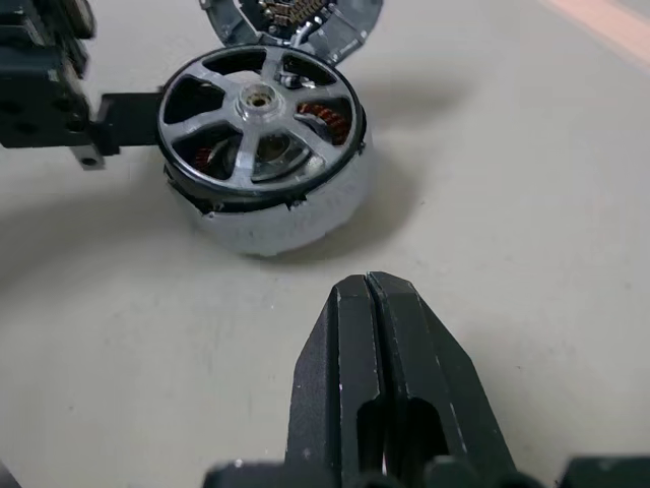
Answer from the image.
The direct distance between the motor housing at pixel [279, 219] and point [149, 312] works out to 69 mm.
The spoked rotor at pixel [260, 128] has a depth from the camera of 155 mm.
The motor housing at pixel [279, 219] has a depth from the camera of 154 mm.
The z-distance from the camera to point [161, 124] is 155 mm.
The z-distance from the camera to point [361, 244] is 183 mm.
In camera coordinates, point [72, 428] has a depth of 140 mm.
Out of point [358, 262] and point [275, 217], closest to the camera is point [275, 217].
As the crow flies, the spoked rotor at pixel [260, 128] to point [358, 262] is 70 mm.
